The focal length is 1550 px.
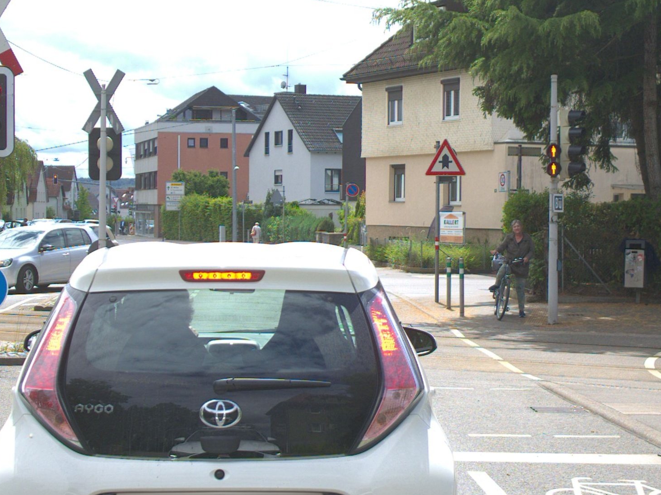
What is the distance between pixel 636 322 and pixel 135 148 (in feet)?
34.0

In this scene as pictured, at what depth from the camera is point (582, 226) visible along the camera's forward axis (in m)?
28.7

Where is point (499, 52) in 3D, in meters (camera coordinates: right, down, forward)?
(3.02, -3.47, 27.74)

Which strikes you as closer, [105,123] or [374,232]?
[105,123]

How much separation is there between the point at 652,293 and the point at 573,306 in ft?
4.79

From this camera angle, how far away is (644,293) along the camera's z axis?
28309mm

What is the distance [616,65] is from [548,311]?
4.44 m

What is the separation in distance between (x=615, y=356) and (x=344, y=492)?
16.4 m

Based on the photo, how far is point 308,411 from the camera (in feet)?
16.5

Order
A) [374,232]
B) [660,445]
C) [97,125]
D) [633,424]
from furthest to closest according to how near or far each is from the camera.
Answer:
1. [374,232]
2. [97,125]
3. [633,424]
4. [660,445]

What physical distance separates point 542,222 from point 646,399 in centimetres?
1492

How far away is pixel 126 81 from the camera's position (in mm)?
29787

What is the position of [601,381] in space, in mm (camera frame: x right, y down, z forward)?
(3099, 1519, 17778)

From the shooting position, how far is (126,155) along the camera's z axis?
30010mm

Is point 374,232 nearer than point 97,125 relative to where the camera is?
No

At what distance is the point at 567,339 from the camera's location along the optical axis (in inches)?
915

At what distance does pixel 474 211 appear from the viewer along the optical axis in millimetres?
50205

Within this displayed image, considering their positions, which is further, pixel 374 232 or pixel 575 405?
pixel 374 232

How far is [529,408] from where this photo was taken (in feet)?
47.2

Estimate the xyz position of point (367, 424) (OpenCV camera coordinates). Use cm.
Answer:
(12, 58, 508)

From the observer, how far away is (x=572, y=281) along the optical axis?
29.0 meters

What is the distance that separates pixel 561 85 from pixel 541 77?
8.25ft

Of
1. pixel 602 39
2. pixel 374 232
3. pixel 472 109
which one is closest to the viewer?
pixel 602 39
